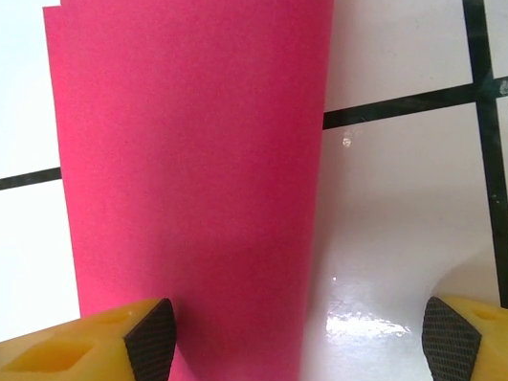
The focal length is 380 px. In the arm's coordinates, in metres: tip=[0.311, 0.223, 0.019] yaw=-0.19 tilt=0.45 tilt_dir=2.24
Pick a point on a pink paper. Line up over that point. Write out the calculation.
Pink paper: pixel (188, 59)
Spot straight below the gripper: (299, 315)
Offset right in the image ≈ -0.020 m
Offset up in the image ≈ 0.061 m
Image right, in the arm's axes = (cos(yaw), sin(yaw)) = (cos(-0.19), sin(-0.19)) = (0.982, -0.189)
Image up, in the arm's axes = (-sin(yaw), cos(yaw)) = (0.189, 0.982)
Move = offset right × image right + offset up × image up = -0.020 × (0.982, -0.189) + 0.061 × (0.189, 0.982) = (-0.008, 0.064) m
Goal = tip + move = (0.311, 0.223) + (-0.008, 0.064) = (0.303, 0.287) m
Length of the move = √((-0.008)² + 0.064²) = 0.064 m
Already lined up (within 0.02 m)? 0.064 ≥ 0.02, so no
